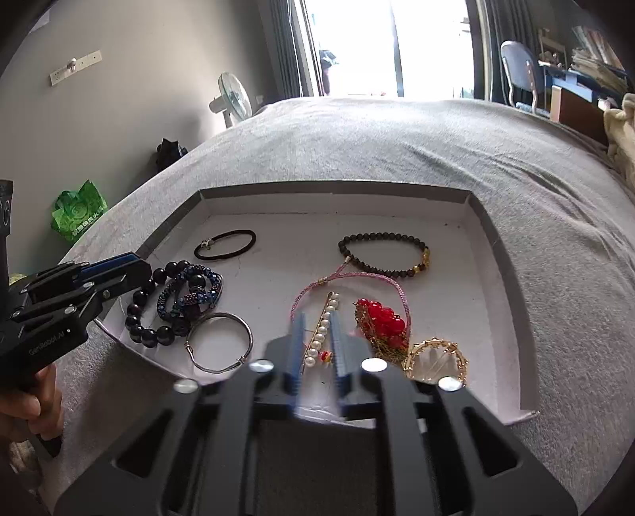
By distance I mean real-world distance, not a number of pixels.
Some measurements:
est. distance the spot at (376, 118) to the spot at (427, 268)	48.2 centimeters.
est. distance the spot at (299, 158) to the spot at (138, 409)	37.6 centimeters.
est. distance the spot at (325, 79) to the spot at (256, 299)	280.7 centimeters.
